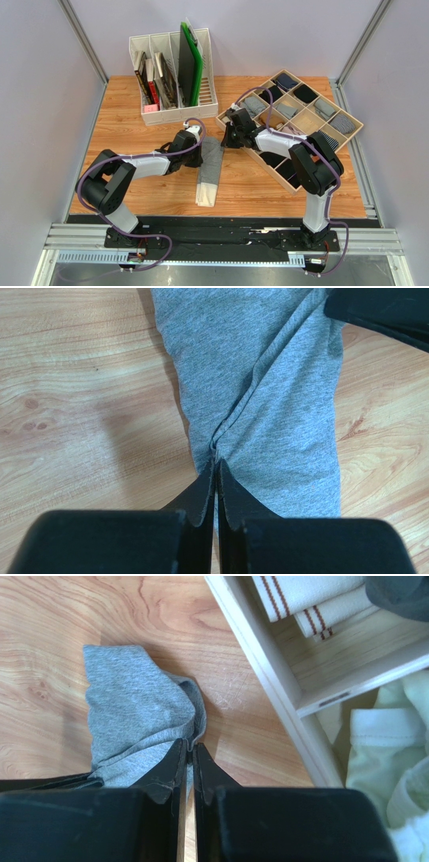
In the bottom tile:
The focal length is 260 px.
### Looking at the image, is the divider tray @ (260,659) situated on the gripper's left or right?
Right

